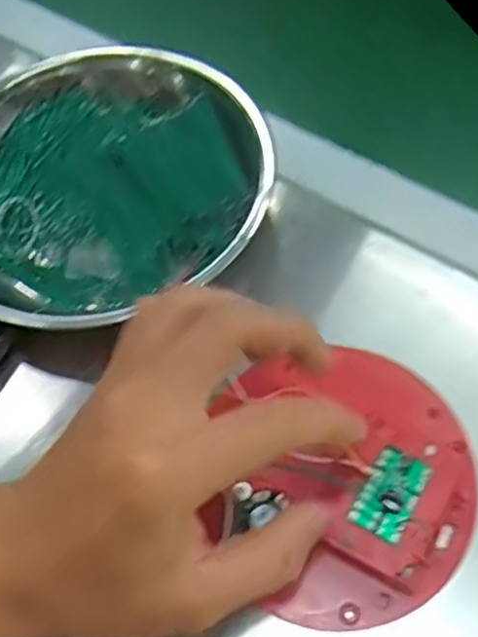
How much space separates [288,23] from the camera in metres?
0.588

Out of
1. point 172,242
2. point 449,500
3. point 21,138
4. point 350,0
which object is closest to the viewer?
point 449,500

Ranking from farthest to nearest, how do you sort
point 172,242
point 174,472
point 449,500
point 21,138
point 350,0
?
point 350,0, point 21,138, point 172,242, point 449,500, point 174,472

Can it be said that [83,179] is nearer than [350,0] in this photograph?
Yes

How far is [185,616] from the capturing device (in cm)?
22.3

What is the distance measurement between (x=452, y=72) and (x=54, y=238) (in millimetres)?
377

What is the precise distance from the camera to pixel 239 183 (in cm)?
36.2

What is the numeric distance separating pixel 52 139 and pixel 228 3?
0.299 meters

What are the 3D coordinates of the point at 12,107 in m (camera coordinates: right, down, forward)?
(-0.137, -0.127, 0.393)

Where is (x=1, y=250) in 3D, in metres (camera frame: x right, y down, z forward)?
(-0.132, -0.038, 0.362)

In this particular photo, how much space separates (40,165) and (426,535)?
11.10 inches

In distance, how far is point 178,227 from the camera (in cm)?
35.1

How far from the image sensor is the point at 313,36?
58.4 centimetres

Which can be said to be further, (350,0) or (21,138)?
(350,0)

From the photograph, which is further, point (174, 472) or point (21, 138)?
point (21, 138)

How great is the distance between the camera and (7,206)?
36.7 centimetres

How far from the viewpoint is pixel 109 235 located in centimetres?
36.1

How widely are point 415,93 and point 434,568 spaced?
425 mm

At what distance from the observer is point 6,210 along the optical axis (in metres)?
0.366

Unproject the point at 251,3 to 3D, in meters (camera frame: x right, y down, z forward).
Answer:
(0.011, -0.288, 0.593)

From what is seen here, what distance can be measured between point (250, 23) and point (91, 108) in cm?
28.0

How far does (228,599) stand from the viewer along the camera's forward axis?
22.4 centimetres

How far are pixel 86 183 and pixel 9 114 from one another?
7.4cm
